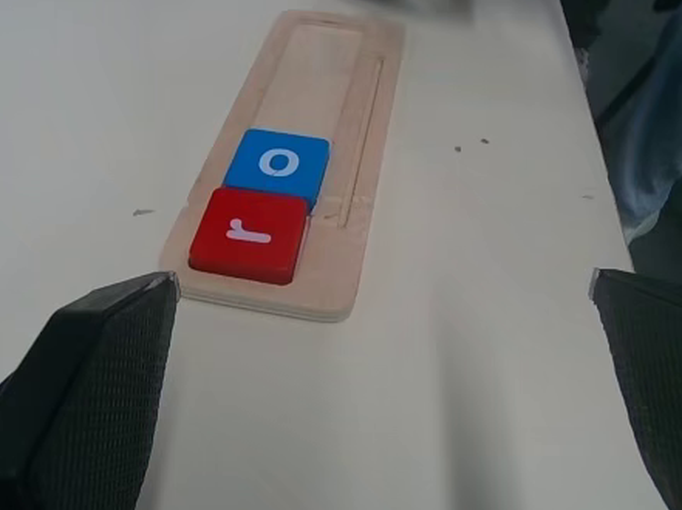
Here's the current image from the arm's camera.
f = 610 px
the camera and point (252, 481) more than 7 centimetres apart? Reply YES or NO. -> YES.
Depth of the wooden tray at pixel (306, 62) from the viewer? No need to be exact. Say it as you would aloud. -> Twenty-eight centimetres.
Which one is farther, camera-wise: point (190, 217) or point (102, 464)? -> Point (190, 217).
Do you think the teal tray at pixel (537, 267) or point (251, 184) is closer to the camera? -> Not in the image.
